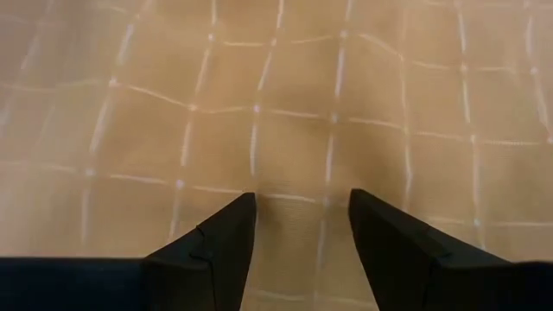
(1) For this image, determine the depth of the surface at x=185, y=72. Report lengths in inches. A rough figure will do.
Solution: roughly 5 inches
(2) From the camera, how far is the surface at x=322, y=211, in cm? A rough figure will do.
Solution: roughly 12 centimeters
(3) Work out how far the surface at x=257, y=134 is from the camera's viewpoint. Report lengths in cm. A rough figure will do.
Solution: roughly 13 centimeters
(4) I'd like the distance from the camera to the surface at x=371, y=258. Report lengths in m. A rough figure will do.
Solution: roughly 0.09 meters
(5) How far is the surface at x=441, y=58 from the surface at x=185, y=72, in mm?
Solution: roughly 128 millimeters
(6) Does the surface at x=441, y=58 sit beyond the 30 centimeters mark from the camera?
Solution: no
